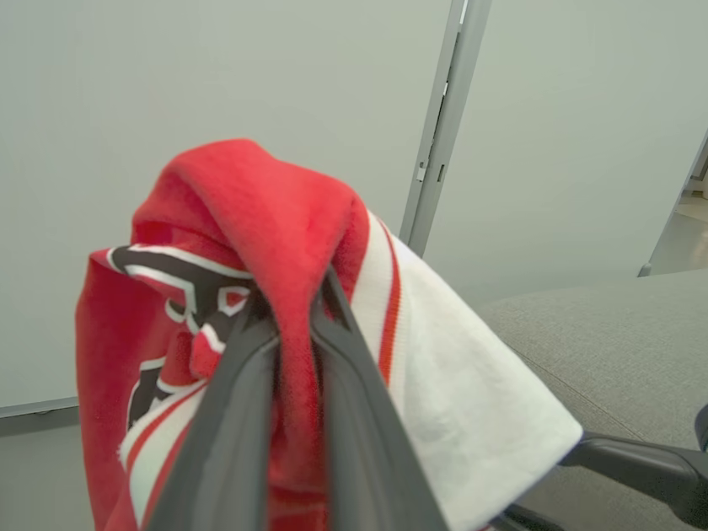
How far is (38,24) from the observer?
40.6cm

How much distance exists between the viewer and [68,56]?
435 millimetres

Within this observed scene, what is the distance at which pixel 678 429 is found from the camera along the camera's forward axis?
46.1cm

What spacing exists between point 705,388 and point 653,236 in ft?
3.366

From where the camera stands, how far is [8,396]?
22.13 inches

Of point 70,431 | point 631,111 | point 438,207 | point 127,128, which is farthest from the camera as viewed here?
point 631,111

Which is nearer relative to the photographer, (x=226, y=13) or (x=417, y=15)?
(x=226, y=13)

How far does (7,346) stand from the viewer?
1.747 ft

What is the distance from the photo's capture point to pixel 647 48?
39.23 inches

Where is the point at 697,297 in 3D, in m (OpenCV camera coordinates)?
(0.585, 0.053, 0.790)

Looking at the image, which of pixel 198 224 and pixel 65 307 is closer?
pixel 198 224

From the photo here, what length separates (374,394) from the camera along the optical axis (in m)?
0.069

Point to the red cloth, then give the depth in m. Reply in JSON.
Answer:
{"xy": [249, 211], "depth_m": 0.090}

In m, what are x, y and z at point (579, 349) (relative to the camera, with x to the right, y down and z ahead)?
(0.277, 0.103, 0.564)

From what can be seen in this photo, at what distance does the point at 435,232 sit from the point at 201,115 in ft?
1.763

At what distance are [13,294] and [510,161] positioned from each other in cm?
94.0

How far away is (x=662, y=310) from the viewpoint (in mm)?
697

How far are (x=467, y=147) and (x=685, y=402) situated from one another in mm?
533
